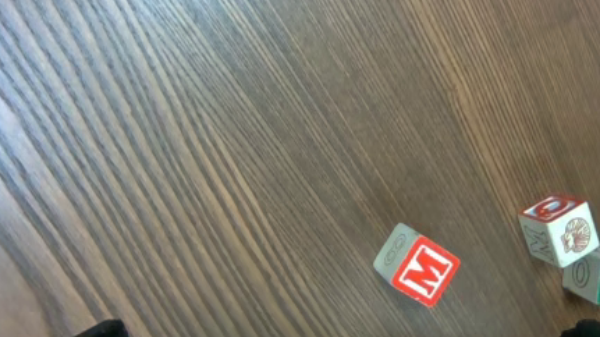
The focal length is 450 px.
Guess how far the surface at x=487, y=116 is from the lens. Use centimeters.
25.7 cm

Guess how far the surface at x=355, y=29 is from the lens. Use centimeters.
24.1 cm

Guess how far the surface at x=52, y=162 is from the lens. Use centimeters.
22.8 cm

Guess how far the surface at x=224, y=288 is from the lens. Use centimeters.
24.6 cm

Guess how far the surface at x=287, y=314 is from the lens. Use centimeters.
25.2 cm

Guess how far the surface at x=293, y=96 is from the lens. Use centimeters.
24.0 cm

